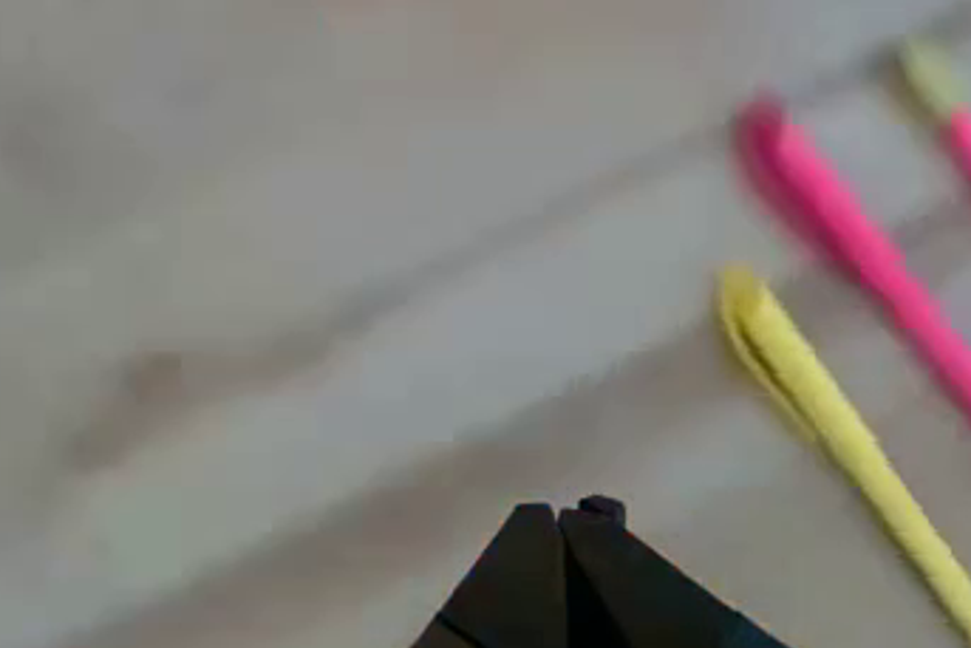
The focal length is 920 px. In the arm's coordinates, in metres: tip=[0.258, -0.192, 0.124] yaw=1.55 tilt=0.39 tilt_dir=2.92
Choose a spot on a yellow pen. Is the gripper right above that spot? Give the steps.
Yellow pen: at (864, 465)
Where the gripper would land: (460, 458)
Error right in the image ≈ 0.109 m
Error up in the image ≈ -0.002 m
Image right, in the arm's axes = (cos(yaw), sin(yaw)) = (cos(1.55), sin(1.55)) = (0.021, 1.000)
Image up, in the arm's axes = (-sin(yaw), cos(yaw)) = (-1.000, 0.021)
Move = error right · image right + error up · image up = 0.109 · (0.021, 1.000) + (-0.002) · (-1.000, 0.021) = (0.004, 0.109) m
Goal = tip + move = (0.258, -0.192) + (0.004, 0.109) = (0.262, -0.083) m
Length of the move = √(0.004² + 0.109²) = 0.109 m
Lined up (within 0.02 m)? 0.109 ≥ 0.02, so no
